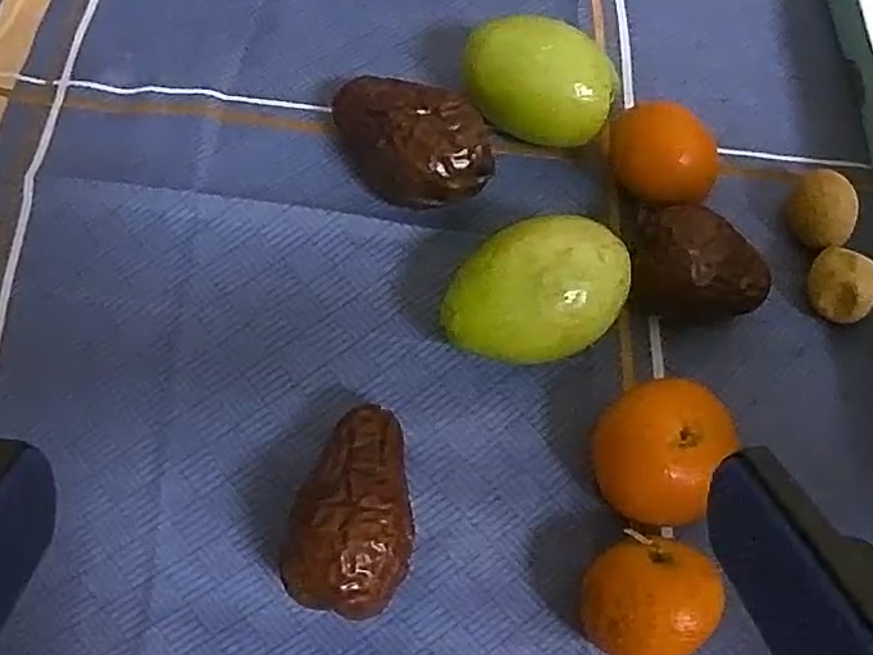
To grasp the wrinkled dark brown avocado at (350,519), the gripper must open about 1 inch.
